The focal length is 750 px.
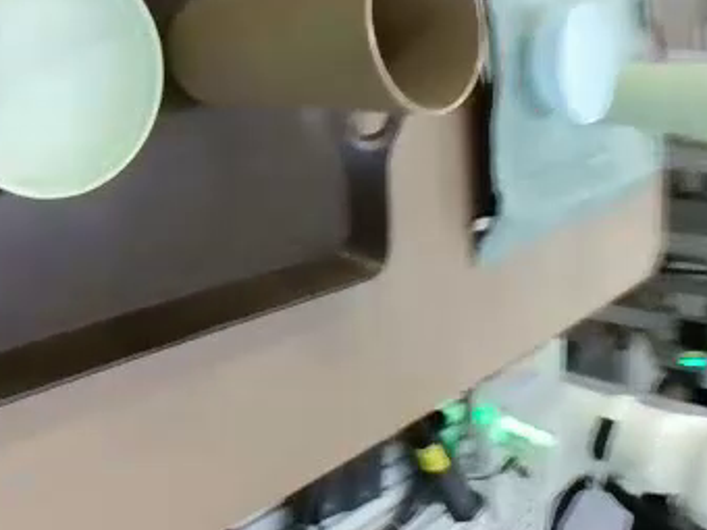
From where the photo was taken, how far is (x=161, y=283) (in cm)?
43.3

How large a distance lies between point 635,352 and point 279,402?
7.760 ft

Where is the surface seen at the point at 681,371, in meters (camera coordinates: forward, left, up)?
(2.767, -1.295, -0.392)

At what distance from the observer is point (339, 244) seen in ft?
1.778

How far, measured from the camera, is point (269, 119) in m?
0.480

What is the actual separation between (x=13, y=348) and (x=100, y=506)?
0.390ft

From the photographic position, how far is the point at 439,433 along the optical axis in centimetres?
86.3

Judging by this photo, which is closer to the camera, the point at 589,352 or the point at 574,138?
the point at 574,138

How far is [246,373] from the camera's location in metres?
0.497

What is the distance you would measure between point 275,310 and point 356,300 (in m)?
0.112

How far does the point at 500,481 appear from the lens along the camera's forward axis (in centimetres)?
99.9

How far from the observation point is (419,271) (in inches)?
24.52

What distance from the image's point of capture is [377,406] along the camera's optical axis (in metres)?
0.605

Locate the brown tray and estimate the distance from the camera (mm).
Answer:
(190, 248), 447 mm

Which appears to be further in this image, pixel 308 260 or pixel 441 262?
pixel 441 262

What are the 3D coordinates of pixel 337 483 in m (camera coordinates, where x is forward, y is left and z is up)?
(0.781, 0.016, -0.232)

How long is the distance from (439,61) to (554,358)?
824 mm

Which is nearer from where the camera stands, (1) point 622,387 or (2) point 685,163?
(2) point 685,163
